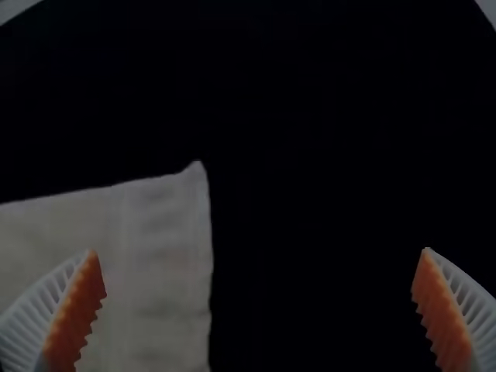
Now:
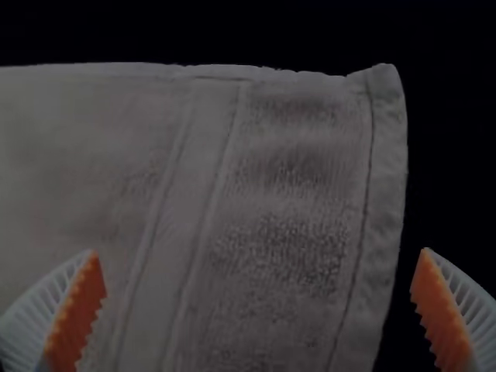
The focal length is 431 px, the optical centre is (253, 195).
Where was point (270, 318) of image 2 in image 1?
[161, 288]
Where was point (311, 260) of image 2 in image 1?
[173, 260]
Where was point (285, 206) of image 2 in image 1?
[160, 240]
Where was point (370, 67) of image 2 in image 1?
[193, 163]
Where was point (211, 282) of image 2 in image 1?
[135, 281]
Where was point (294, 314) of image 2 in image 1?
[170, 284]
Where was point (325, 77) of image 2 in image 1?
[172, 175]
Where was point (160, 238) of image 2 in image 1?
[111, 269]
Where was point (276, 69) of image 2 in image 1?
[150, 178]
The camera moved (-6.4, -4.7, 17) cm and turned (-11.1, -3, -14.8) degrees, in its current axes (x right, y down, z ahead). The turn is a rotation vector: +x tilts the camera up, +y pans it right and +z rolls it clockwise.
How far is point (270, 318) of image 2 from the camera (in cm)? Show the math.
In image 1: (161, 288)
Lens distortion: too large to triangulate
Depth by eye ~ 13.5 cm
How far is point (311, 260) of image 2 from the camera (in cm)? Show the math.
In image 1: (173, 260)
Lens distortion: small
Without the rotation = (173, 260) rotated by (11.1, 3, 14.8) degrees = (193, 157)
Shift in x = 193 - 311 = -118 px
Pixels from centre = 193 - 253 = -60 px
Depth = (focal length * move right - pixels from centre * move ahead) / shift = (431 * (-6.4) - (-60) * 17) / (-118) = (-2758.4 - (-1020)) / (-118) = -1738.4 / (-118) = 14.7 cm
